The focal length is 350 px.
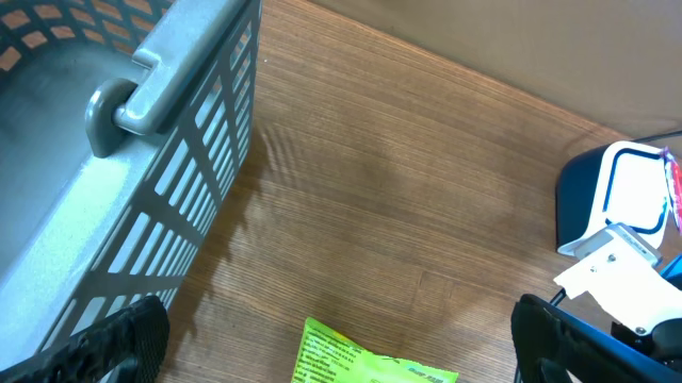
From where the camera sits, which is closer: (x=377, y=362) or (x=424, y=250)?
(x=377, y=362)

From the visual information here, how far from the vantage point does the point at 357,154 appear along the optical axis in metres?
0.41

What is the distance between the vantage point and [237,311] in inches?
13.31

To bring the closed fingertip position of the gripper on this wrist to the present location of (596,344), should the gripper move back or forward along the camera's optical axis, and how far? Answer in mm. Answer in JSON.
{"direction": "back", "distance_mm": 29}

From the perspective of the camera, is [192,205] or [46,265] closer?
[46,265]

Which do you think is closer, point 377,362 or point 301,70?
point 377,362

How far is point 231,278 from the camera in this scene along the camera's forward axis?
34.6 centimetres

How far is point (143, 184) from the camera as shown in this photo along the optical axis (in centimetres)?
12.5

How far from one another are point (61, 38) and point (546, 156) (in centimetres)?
57.7

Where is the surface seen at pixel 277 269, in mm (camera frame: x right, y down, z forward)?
(-66, 79, 356)

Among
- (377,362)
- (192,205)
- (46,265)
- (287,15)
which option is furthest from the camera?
(287,15)

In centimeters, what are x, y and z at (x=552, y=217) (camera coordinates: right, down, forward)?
(26.1, 3.1, 42.5)

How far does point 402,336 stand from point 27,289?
321 mm

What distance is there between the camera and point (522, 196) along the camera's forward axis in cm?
42.7

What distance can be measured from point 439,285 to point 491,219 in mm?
105

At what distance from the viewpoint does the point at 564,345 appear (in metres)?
0.07

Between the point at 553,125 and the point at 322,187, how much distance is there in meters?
0.33

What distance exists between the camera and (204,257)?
347mm

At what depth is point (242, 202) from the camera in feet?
1.21

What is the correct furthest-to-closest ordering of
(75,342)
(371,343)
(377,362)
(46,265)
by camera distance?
(371,343)
(377,362)
(46,265)
(75,342)

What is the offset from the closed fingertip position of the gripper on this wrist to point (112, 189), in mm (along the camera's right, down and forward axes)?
(-77, -35, 21)

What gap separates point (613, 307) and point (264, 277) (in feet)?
1.01

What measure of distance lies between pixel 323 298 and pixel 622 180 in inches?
13.23

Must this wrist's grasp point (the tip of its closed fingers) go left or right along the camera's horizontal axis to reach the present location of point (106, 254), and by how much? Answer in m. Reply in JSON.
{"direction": "left", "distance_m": 0.080}

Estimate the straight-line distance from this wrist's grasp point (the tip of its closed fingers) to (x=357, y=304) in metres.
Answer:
0.28

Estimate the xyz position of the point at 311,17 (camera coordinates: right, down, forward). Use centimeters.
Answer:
(-4.0, -23.1, 45.4)

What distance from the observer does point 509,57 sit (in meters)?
0.44
